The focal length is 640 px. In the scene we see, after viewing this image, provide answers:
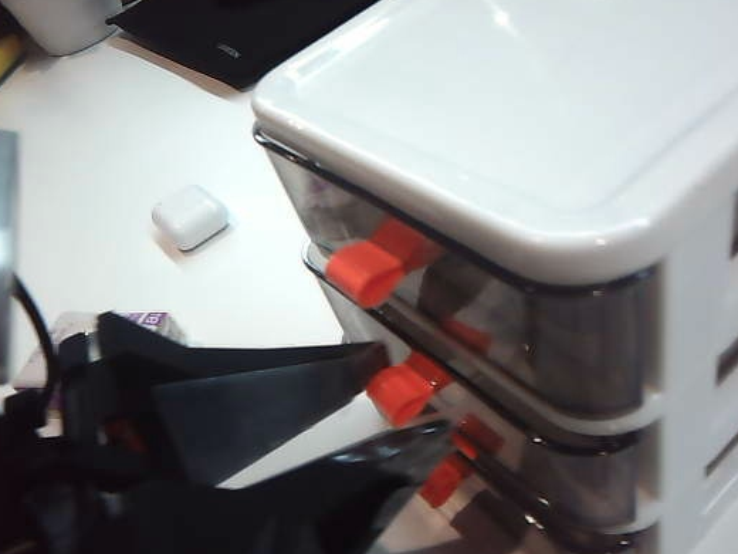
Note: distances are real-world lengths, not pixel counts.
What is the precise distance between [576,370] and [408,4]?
13.1 centimetres

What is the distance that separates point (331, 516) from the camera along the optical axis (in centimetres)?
14.4

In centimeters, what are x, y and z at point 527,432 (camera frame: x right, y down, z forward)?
(3.9, 3.8, 16.0)

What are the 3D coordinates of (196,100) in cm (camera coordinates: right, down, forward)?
(-16.4, -16.7, 61.4)

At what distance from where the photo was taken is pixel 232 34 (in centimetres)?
64.2

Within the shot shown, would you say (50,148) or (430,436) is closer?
(430,436)

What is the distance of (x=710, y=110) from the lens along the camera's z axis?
124mm

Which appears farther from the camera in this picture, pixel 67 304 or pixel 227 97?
pixel 227 97

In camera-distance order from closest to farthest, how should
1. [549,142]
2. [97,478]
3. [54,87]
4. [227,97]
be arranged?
[549,142] → [97,478] → [227,97] → [54,87]

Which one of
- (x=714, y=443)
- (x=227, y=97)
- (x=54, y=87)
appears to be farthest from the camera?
(x=54, y=87)

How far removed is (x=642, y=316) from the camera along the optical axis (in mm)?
121

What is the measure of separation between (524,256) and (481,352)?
0.05m

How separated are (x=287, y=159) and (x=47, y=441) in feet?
0.32

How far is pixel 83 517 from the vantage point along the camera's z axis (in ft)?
0.45

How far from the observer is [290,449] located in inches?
11.55

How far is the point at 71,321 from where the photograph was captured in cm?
36.1

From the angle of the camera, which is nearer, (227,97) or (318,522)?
(318,522)

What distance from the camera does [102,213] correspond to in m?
0.51

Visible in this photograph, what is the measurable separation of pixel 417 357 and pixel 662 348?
7.8 centimetres

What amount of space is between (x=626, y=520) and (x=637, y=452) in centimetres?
3.0

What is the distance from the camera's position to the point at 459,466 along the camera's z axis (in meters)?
0.23

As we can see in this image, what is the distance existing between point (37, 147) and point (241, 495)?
61.8cm

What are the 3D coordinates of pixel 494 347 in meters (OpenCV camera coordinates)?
(0.030, 0.017, 0.153)
